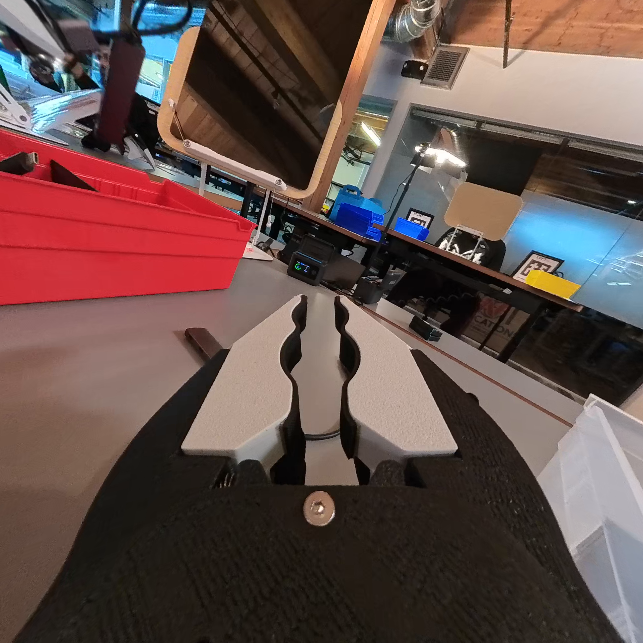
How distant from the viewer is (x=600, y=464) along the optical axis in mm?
158

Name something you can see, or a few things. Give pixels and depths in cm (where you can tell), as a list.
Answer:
- red bin [122,243]: 24.9 cm
- clear plastic box [609,487]

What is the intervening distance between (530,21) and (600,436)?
14.986ft

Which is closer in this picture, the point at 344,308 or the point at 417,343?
the point at 344,308

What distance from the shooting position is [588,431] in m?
0.197

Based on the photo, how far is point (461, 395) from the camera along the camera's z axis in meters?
0.078

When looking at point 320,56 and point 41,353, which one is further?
point 320,56

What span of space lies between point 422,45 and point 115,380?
15.089 feet

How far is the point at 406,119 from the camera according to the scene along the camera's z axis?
3634mm

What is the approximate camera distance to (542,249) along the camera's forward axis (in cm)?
314.6

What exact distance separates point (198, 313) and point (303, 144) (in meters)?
0.460

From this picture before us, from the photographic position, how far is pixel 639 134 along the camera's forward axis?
2.573m

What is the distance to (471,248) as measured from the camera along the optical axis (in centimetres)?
193.6

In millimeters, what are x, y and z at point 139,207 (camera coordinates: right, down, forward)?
(-163, -102, 241)

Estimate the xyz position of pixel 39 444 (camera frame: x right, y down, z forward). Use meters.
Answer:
(-0.145, 0.063, 0.139)

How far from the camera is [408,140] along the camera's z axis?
3.724 metres

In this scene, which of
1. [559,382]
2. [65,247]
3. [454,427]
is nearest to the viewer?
[454,427]

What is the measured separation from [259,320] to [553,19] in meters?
4.520
